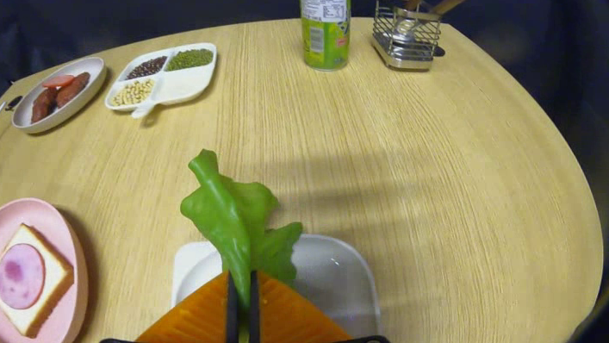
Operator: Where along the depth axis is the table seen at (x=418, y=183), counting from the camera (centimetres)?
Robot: 24.1
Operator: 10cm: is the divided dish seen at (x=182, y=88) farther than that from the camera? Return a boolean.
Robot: true
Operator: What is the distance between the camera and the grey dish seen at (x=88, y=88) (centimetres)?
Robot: 30.7
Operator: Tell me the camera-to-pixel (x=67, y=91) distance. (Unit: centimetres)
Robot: 32.6
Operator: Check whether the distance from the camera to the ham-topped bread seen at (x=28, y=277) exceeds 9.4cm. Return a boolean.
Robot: true
